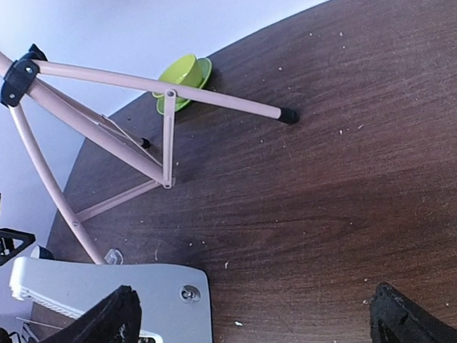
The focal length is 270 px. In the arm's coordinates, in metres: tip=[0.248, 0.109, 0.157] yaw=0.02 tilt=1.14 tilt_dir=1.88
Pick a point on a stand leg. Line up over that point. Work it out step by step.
Stand leg: pixel (18, 114)
Spot straight below the gripper: (348, 313)
Gap right in the image: about -0.213 m
Gap up in the image: about 0.148 m
Image right, in the arm's axes = (cos(yaw), sin(yaw)) = (cos(0.02), sin(0.02)) = (1.000, 0.020)
Image up, in the arm's axes = (-sin(yaw), cos(yaw)) = (-0.020, 1.000)
Move = gap right * image right + gap up * image up = -0.213 * (1.000, 0.020) + 0.148 * (-0.020, 1.000) = (-0.216, 0.144) m
New position = tip + move = (0.248, 0.109) + (-0.216, 0.144) = (0.032, 0.253) m
Length of the move = sqrt((-0.216)^2 + 0.144^2) = 0.260 m
Lined up already (within 0.02 m)? 0.260 >= 0.02, so no
